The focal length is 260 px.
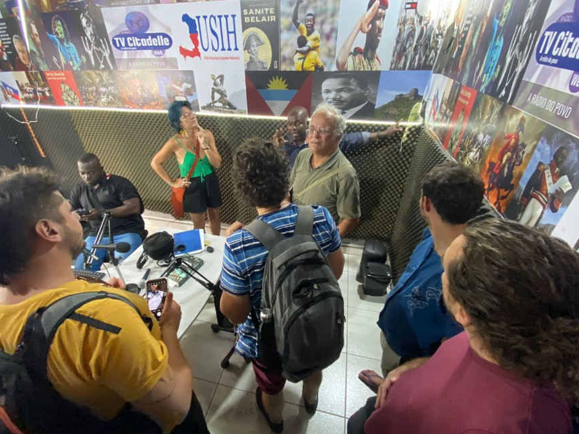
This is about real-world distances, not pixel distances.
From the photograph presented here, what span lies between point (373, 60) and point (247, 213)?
8.15ft

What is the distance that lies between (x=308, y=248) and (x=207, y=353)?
6.03 ft

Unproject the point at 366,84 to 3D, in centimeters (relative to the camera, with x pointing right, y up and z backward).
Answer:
(80, 141, -278)

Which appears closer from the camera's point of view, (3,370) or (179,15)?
(3,370)

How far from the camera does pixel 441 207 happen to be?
4.25ft

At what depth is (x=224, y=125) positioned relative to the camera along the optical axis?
3.30m

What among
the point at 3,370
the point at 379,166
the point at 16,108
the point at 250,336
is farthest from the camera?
the point at 16,108

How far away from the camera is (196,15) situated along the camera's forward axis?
270 centimetres

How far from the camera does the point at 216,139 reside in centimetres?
342

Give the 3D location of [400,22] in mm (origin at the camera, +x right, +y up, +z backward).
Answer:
(1029, 1823, -2449)

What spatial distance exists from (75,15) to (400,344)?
473 cm

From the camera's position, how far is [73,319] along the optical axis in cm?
78

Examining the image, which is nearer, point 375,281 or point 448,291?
point 448,291

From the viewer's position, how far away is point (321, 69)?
109 inches

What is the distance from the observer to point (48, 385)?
77cm

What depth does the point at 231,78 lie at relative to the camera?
3003mm

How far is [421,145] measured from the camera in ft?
9.14

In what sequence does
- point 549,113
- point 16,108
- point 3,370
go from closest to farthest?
point 3,370, point 549,113, point 16,108

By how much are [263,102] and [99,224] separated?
2279 mm

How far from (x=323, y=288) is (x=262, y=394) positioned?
3.83 ft

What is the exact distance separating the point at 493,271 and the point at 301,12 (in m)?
2.84

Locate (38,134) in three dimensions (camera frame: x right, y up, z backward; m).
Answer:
(-4.12, 1.36, -4.01)
